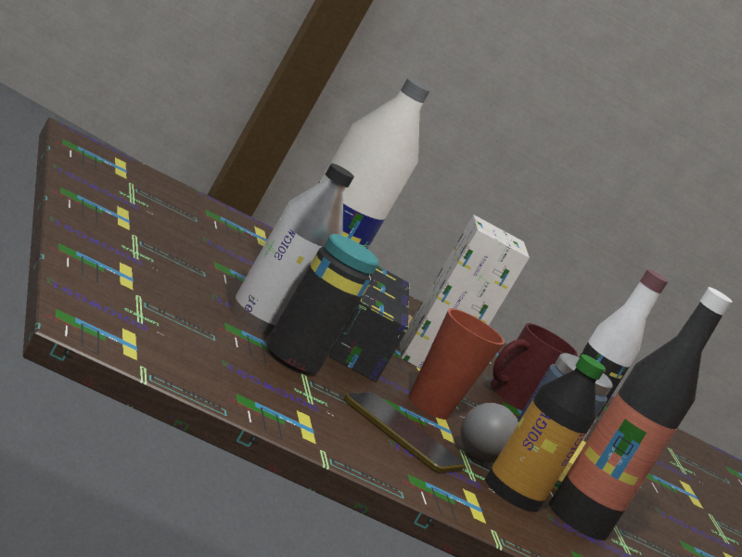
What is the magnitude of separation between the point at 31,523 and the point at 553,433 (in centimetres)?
144.0

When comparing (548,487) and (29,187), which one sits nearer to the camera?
(548,487)

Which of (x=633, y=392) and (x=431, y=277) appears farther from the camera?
(x=431, y=277)

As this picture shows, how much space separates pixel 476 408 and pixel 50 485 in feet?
4.82

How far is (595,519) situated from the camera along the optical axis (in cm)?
237.3

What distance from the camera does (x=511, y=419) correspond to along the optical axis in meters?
2.40

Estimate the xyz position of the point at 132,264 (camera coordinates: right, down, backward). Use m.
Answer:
(-0.266, -0.016, -2.400)

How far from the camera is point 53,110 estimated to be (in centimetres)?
588.4

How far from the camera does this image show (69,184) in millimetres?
2548

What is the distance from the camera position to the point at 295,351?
7.704 feet

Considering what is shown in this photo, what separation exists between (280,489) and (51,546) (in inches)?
32.62

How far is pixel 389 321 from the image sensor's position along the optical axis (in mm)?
2460

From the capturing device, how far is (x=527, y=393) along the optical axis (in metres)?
2.69

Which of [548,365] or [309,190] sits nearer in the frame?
[309,190]

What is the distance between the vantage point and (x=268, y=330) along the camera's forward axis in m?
2.42

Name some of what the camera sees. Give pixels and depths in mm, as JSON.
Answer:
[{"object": "cup", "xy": [454, 363], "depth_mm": 2454}, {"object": "bottle", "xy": [546, 437], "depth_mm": 2321}]

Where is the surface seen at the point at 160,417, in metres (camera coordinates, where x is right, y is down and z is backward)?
(-0.205, 0.135, -2.101)

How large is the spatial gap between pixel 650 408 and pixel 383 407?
11.52 inches
